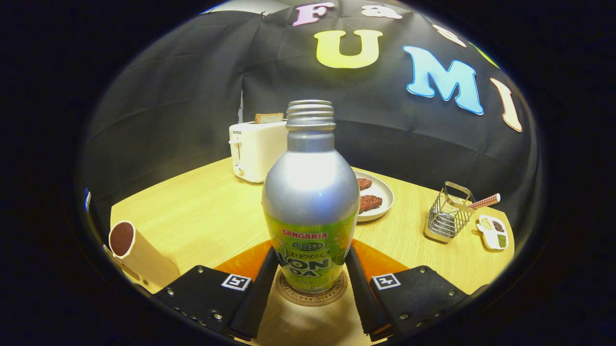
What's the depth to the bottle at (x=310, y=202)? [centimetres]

7.7 cm

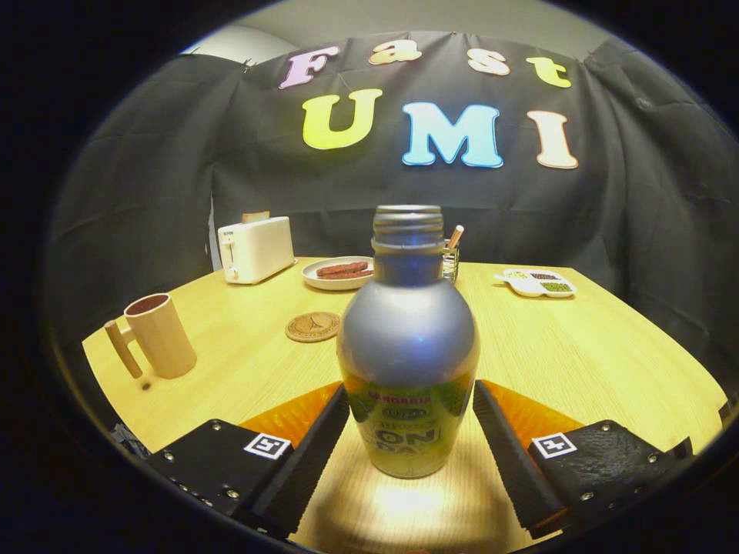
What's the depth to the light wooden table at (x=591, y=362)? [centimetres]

20.0 cm

